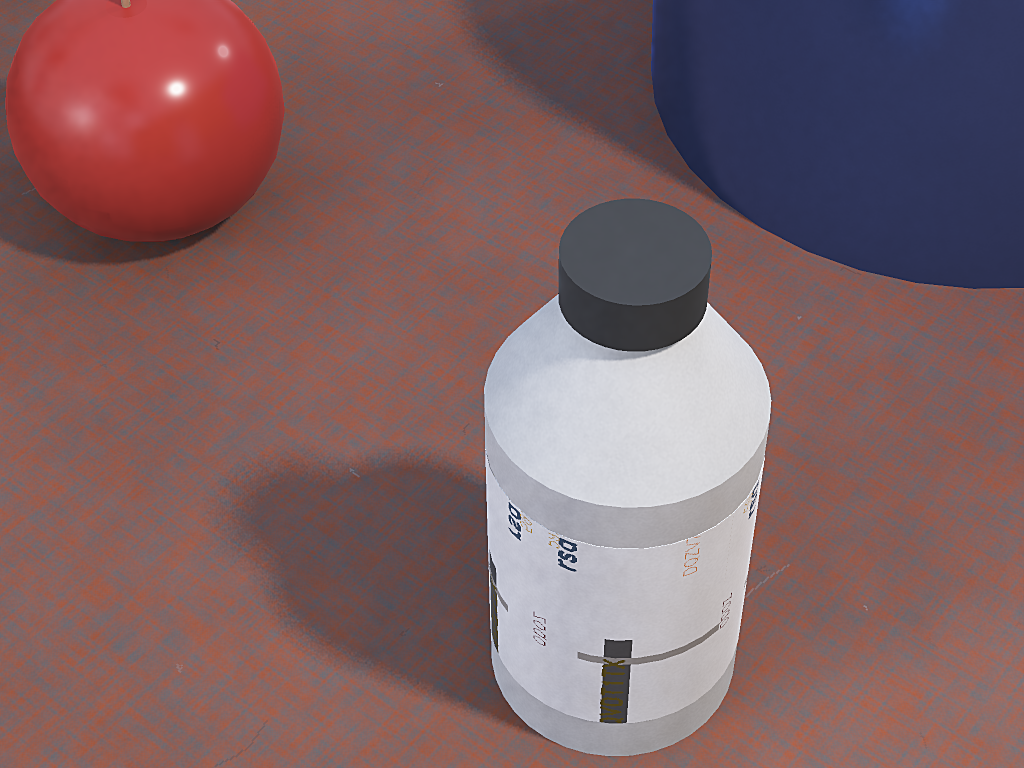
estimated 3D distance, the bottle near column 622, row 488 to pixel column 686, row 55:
22.4 centimetres.
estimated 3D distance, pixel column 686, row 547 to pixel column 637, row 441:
3.1 centimetres.
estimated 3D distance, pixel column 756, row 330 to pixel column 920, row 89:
8.5 centimetres.
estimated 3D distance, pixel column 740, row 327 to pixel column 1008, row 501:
9.3 centimetres.
